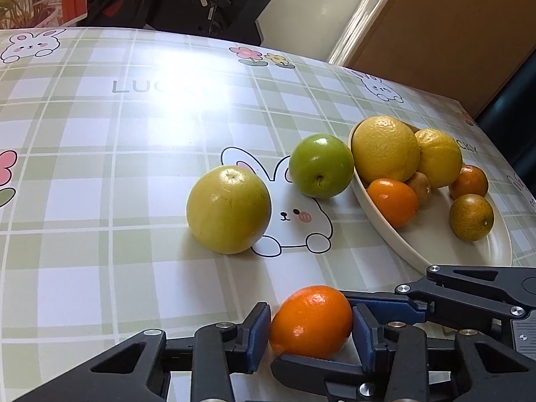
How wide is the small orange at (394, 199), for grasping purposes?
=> Best guess: 3.7 centimeters.
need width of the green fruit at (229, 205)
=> Just about 4.5 centimeters.
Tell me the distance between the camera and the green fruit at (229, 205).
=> Roughly 15.0 centimeters.
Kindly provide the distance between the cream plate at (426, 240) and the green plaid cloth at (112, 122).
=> I get 25.9 centimeters.
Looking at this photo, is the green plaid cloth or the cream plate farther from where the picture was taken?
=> The cream plate is more distant.
